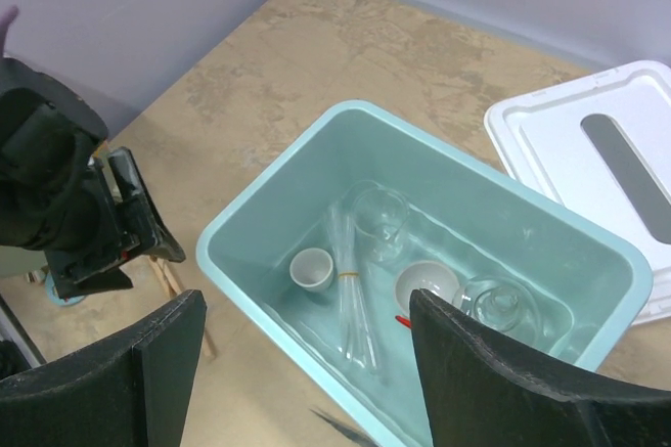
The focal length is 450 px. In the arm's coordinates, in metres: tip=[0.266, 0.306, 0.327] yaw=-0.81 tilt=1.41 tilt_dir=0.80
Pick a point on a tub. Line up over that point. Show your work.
Tub: pixel (257, 281)
Where the gripper would land: (387, 426)
Offset right in the picture ~ -0.117 m
Offset up in the picture ~ 0.137 m
Picture right, in the arm's axes = (cos(yaw), sin(yaw)) = (cos(-0.81), sin(-0.81)) = (0.689, -0.724)
Picture up, in the arm's axes = (-sin(yaw), cos(yaw)) = (0.724, 0.689)
Move = offset right * picture right + offset up * picture up = -0.117 * (0.689, -0.724) + 0.137 * (0.724, 0.689) = (0.019, 0.179) m
Target = tip + move = (0.266, 0.306) + (0.019, 0.179) = (0.285, 0.485) m
Distance to move = sqrt(0.019**2 + 0.179**2) = 0.180 m
Already lined up (within 0.02 m)? 0.180 >= 0.02, so no
